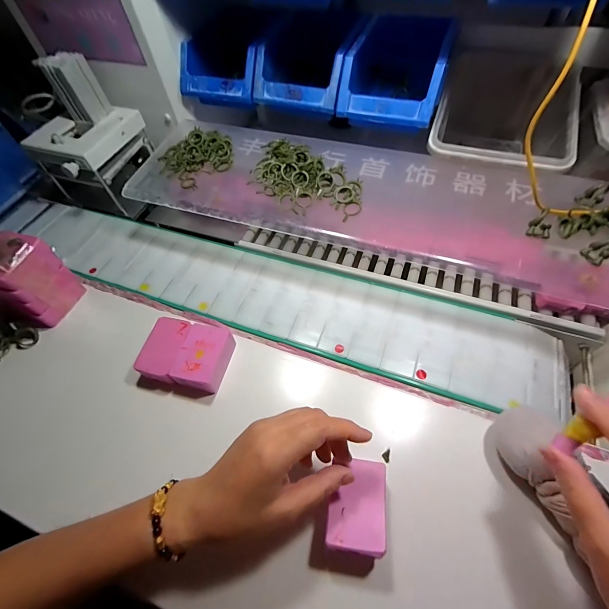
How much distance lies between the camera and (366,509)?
0.265 meters

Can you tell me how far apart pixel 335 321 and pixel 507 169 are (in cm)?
27.5

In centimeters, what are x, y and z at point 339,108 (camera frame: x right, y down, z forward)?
(4.6, -25.9, 41.8)

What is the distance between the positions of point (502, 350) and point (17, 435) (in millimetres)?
659

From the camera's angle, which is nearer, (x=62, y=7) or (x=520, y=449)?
(x=520, y=449)

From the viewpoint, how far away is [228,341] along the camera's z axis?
14.66 inches

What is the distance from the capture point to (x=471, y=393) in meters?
0.339

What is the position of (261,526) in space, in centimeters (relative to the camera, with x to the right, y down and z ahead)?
(-3.0, 15.6, 22.1)

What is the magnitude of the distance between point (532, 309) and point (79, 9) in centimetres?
73.3

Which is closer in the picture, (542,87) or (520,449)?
(520,449)

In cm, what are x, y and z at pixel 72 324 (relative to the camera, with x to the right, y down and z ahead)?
(-32.5, 2.8, 44.3)

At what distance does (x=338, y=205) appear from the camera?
36.9 centimetres

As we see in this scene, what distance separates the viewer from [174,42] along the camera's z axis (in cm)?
45.1

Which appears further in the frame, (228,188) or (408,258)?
(408,258)

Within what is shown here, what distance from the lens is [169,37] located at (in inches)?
17.42

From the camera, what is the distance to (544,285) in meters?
0.389

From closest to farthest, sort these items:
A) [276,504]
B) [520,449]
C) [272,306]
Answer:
[276,504] → [520,449] → [272,306]

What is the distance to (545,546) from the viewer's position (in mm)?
272

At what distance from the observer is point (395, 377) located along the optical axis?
1.182ft

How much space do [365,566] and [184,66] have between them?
2.147 feet

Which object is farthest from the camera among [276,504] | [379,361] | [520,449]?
[379,361]

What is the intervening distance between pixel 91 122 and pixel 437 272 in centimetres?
56.3

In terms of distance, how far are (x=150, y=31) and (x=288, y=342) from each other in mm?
458
